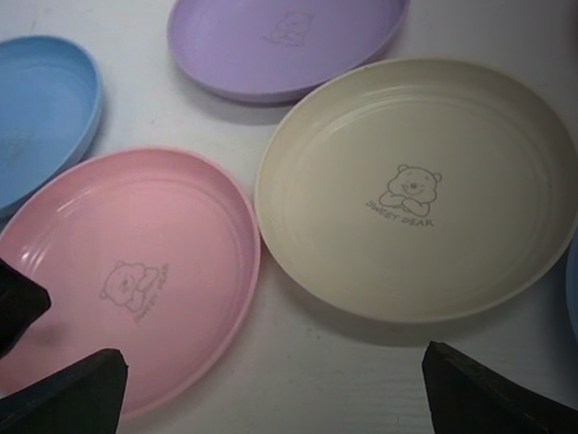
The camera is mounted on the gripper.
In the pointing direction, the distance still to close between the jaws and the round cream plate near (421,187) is 191 millimetres.
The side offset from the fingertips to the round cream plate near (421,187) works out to 92 millimetres to the right.
